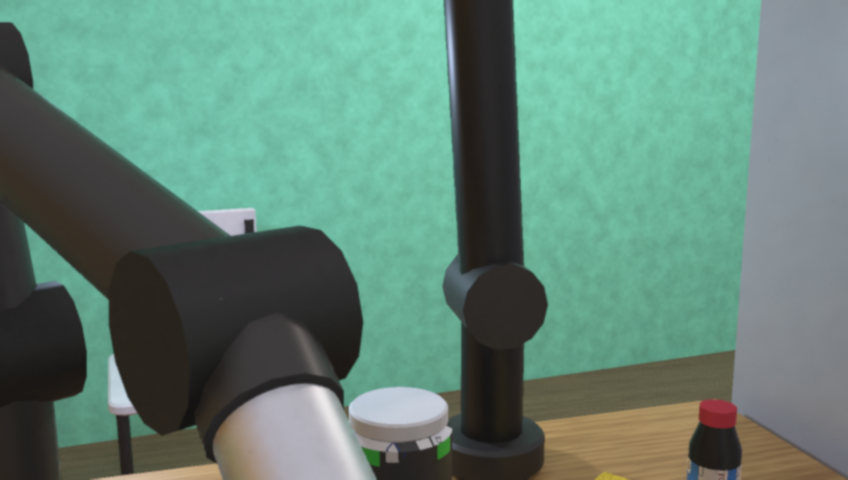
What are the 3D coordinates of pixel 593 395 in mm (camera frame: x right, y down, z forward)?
(657, 603, 3258)

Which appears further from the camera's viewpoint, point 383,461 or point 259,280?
point 383,461

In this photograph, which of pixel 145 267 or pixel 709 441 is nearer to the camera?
pixel 145 267

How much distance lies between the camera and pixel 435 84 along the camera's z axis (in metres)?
3.05

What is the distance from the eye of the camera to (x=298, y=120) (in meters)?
2.90

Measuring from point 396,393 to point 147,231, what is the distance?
294 mm

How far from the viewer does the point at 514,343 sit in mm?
792

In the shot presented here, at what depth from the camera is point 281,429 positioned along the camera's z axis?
0.38 metres

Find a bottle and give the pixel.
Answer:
[715, 443]

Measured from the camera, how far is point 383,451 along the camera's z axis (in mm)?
632

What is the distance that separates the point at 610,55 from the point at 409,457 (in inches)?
113.41

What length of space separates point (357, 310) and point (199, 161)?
2480 mm

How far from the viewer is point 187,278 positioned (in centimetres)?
40.3

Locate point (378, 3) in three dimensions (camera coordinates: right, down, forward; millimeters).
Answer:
(-158, -822, 2920)

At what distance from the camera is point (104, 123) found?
105.80 inches

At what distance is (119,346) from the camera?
1.483 ft

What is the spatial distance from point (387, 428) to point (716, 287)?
330.7 centimetres

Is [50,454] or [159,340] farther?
[50,454]
